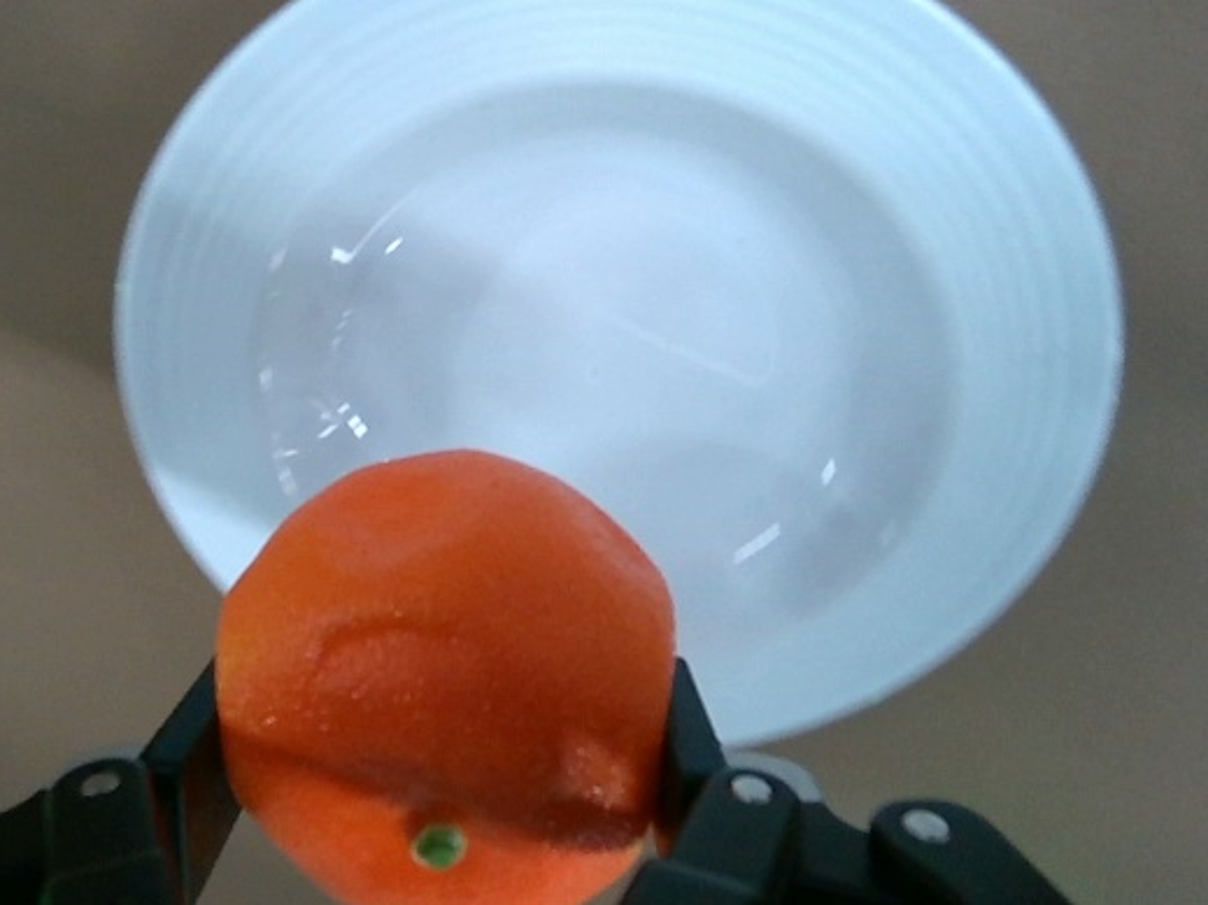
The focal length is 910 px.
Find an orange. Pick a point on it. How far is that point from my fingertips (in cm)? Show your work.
Where the fingertips would meet: pixel (451, 725), depth: about 16.4 cm
Orange: pixel (445, 643), depth: about 12.0 cm
Ahead = object depth - fingertip depth = 12.0 - 16.4 = -4.4 cm
Right of the fingertips: about 0.2 cm
Down from the fingertips: about -2.8 cm
Distance = sqrt(ahead^2 + right^2 + down^2) = sqrt((-4.4)^2 + 0.2^2 + (-2.8)^2) = 5.2 cm
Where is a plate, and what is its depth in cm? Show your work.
Location: (648, 201)
Edge pixels: (159, 152), (1107, 441)
Size in the image = sqrt((1107 - 159)^2 + (441 - 152)^2) = 991 px
True size: about 20.9 cm
Depth = focal length * true size / size in the image = 910 * 20.9 / 991 = 19.2 cm
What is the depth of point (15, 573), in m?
0.290
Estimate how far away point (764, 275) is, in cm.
20.1
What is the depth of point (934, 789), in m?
0.286
